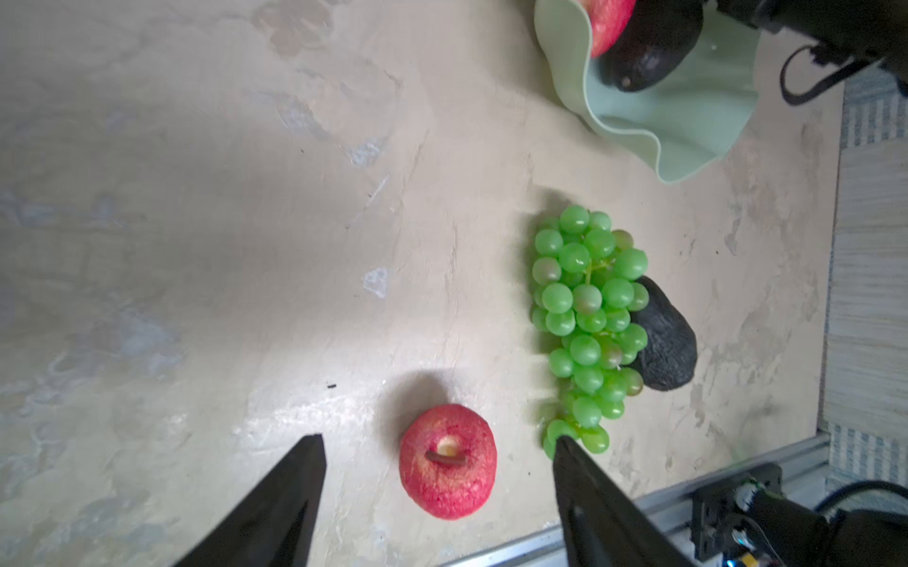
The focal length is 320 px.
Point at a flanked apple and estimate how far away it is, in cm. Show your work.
Pixel: (449, 453)
Edges: (399, 461), (496, 461)
Apparent size = 496 − 399 = 97 px
Actual size ≈ 5.4 cm
Distance = focal length × actual size ÷ apparent size = 320 × 5.4 ÷ 97 = 17.8 cm
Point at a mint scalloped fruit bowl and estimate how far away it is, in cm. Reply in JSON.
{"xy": [679, 123], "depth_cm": 26.6}
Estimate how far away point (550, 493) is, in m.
0.254
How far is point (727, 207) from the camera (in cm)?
36.1
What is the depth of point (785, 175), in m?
0.424
